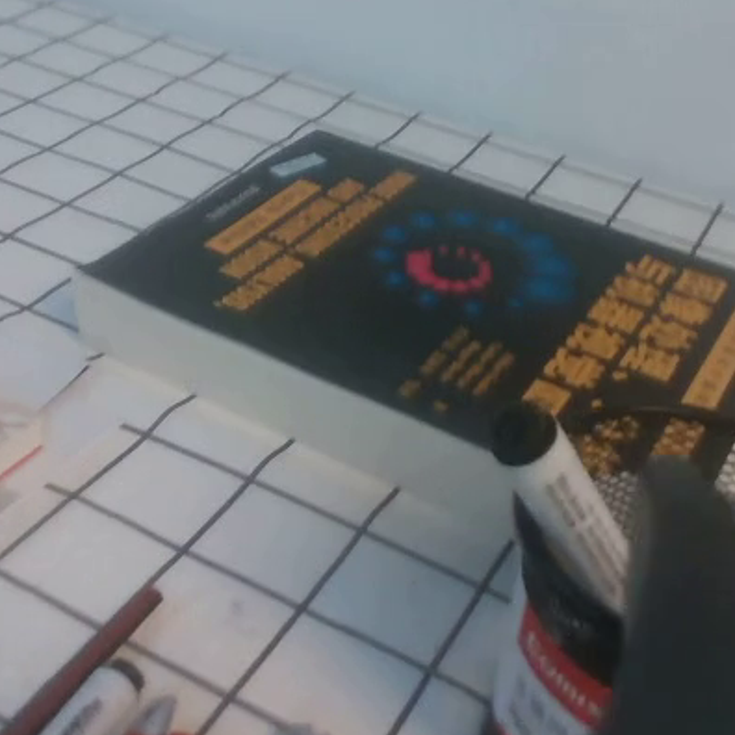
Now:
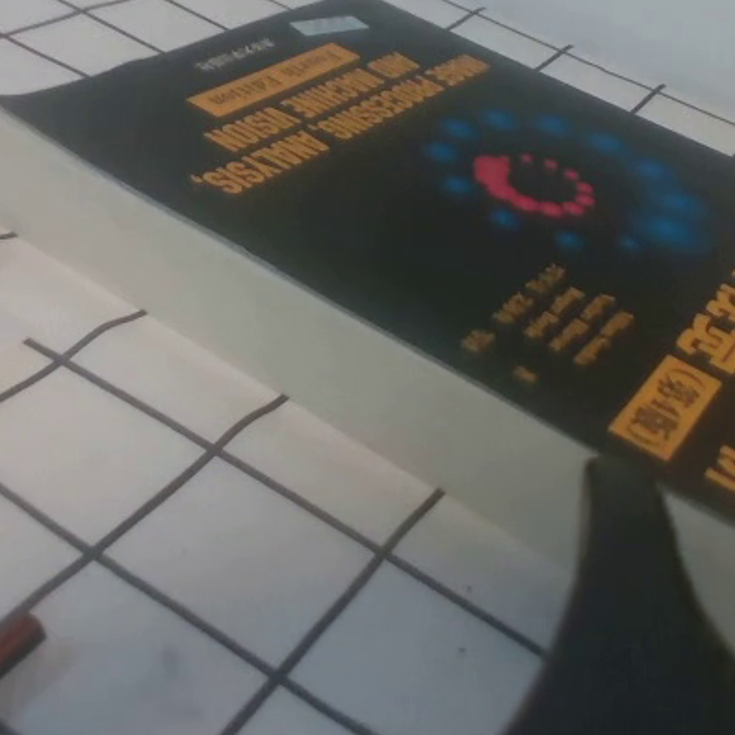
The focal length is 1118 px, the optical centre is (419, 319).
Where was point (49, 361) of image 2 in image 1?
[138, 436]
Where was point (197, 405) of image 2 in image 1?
[236, 452]
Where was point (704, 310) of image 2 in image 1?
[564, 344]
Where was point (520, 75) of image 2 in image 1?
[439, 180]
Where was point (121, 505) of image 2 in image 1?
[196, 521]
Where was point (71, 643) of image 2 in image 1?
[178, 601]
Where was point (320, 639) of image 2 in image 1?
[326, 584]
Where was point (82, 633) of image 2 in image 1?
[184, 596]
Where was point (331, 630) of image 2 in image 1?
[332, 578]
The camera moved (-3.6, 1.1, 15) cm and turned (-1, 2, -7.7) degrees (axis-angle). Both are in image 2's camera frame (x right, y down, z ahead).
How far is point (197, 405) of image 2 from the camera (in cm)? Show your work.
Match in image 1: (236, 452)
Lens distortion: small
Corrected for the turn = (236, 452) rotated by (1, -2, 7.7) degrees = (181, 405)
Disparity in x = 181 − 197 = -16 px
Pixels from centre = 181 − 419 = -238 px
Depth = (focal length × move right − pixels from centre × move ahead) ÷ disparity = (1118 × (-3.6) − (-238) × 15) ÷ (-16) = (-4024.8 − (-3570)) ÷ (-16) = -454.8 ÷ (-16) = 28.4 cm
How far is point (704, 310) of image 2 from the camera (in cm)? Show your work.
Match in image 1: (564, 344)
Lens distortion: small
Corrected for the turn = (564, 344) rotated by (1, -2, 7.7) degrees = (521, 341)
Disparity in x = 521 − 704 = -183 px
Pixels from centre = 521 − 419 = 102 px
Depth = (focal length × move right − pixels from centre × move ahead) ÷ disparity = (1118 × (-3.6) − 102 × 15) ÷ (-183) = (-4024.8 − 1530) ÷ (-183) = -5554.8 ÷ (-183) = 30.4 cm
